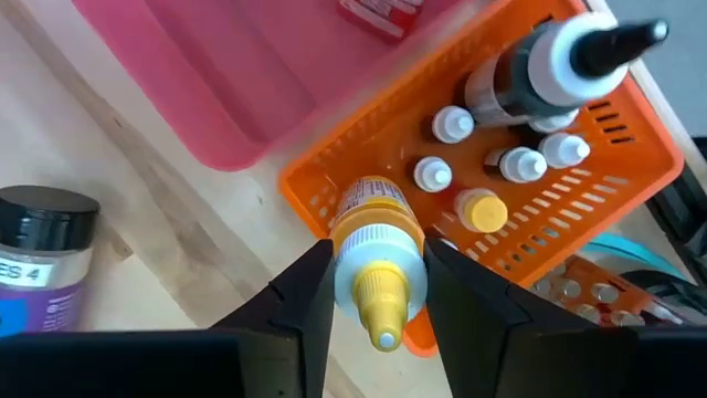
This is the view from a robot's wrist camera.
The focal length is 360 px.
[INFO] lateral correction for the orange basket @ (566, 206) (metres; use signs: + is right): 0.10
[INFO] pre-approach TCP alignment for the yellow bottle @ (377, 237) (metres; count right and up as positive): 0.00, 0.01
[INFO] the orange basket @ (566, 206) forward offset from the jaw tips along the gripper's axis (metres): 0.08
